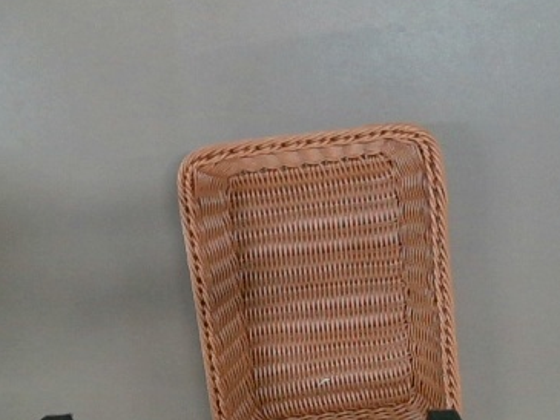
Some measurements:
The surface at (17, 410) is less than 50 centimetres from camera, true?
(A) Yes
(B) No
(B)
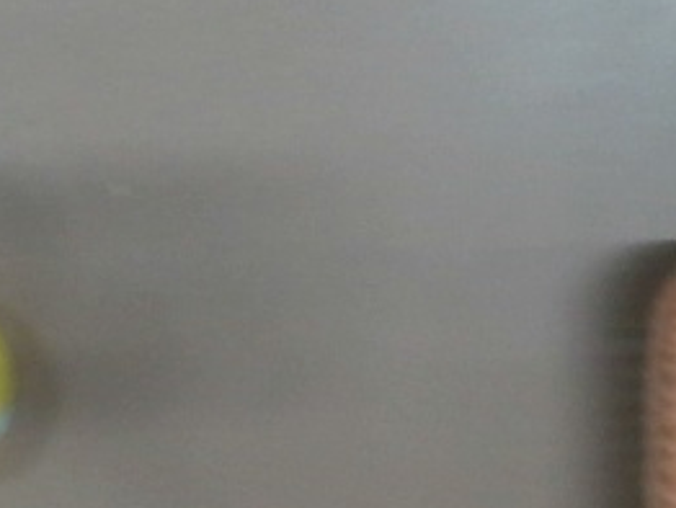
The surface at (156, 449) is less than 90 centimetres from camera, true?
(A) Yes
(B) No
(A)
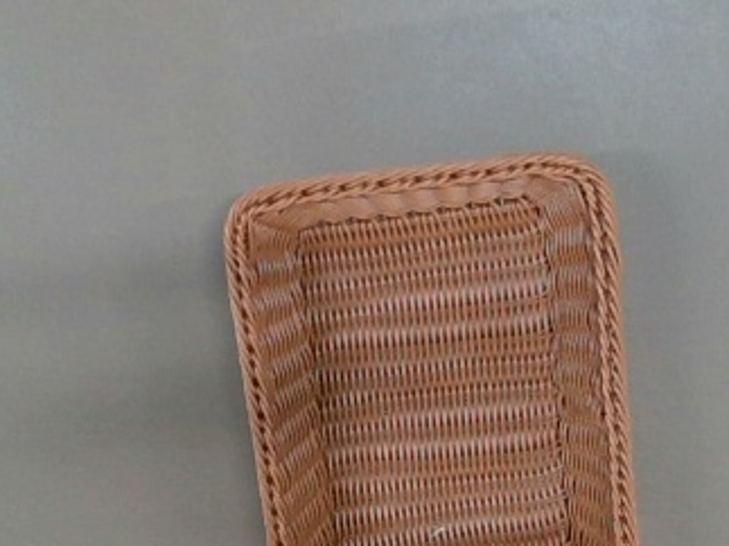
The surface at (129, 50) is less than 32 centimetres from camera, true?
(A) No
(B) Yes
(A)
